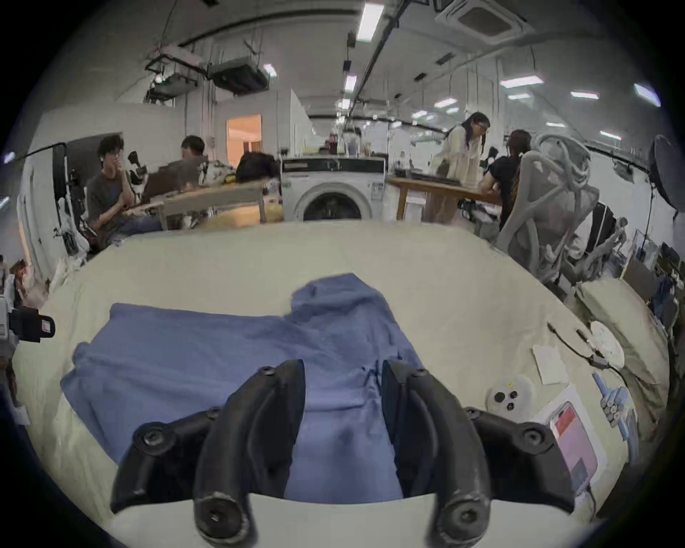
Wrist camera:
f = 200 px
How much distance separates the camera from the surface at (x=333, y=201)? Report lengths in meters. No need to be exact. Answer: 1.13 meters, roughly.
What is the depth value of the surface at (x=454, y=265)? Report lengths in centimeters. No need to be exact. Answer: Roughly 52 centimeters from the viewpoint.
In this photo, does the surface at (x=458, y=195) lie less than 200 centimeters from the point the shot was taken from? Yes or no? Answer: yes
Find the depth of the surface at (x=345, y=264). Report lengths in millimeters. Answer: I'd estimate 501 millimeters.
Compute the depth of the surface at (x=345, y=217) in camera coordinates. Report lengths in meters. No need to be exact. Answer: Around 1.19 meters.
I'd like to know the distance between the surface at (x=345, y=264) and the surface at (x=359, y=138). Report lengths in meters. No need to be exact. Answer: They're about 0.98 meters apart.
